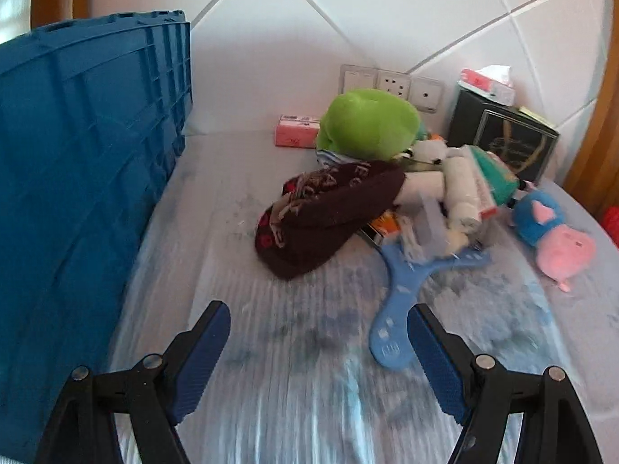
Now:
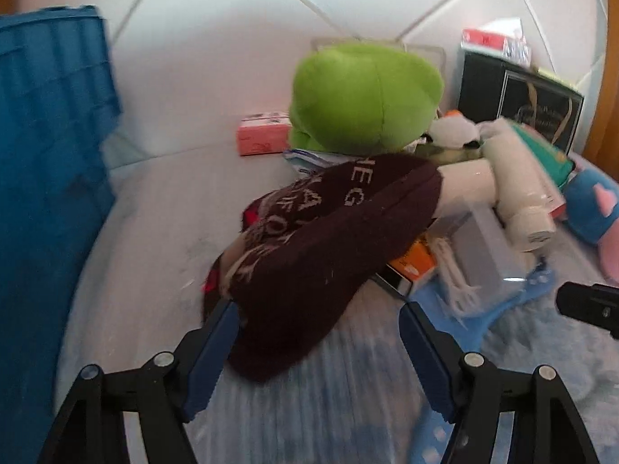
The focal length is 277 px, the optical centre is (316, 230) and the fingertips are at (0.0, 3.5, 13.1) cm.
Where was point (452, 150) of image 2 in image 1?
[422, 163]
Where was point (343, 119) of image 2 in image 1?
[355, 136]
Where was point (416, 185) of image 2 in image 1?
[388, 180]
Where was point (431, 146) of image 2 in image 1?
[410, 159]
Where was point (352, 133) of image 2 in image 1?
[359, 145]
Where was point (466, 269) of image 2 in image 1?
[418, 236]
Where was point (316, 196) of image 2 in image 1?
[333, 179]
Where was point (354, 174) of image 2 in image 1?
[357, 170]
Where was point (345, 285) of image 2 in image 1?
[342, 233]
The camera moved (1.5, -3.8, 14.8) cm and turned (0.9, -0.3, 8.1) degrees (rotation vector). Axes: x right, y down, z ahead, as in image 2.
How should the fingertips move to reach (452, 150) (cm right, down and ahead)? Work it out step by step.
In image 1: (422, 163)
Lens distortion: too large to triangulate
Estimated depth ~ 23.5 cm
Right of the camera ~ 13.0 cm
Down from the camera ~ -7.7 cm
From the fingertips = (right, down, depth) - fingertips = (13.0, -7.7, 23.5) - (0.0, 3.5, 13.1) = (13.0, -11.2, 10.4) cm
Would closing now pinch that exact spot? no
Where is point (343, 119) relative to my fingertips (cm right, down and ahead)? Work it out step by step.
In image 1: (355, 136)
Lens distortion: small
With the camera's turn undone = (355, 136) rotated by (-0.9, 0.3, -8.1) degrees = (343, 136)
Parallax in y = 136 - 119 = 17 px
Pixels from centre = 136 - 230 = -94 px
Depth = (focal length * move down - pixels from centre * move ahead) / parallax = (277 * (-3.8) - (-94) * 14.8) / 17 = (-1052.6 - (-1391.2)) / 17 = 338.6 / 17 = 19.9 cm
Right of the camera ~ 2.1 cm
Down from the camera ~ -8.6 cm
From the fingertips = (right, down, depth) - fingertips = (2.1, -8.6, 19.9) - (0.0, 3.5, 13.1) = (2.1, -12.1, 6.8) cm
Would closing now pinch that exact spot? no
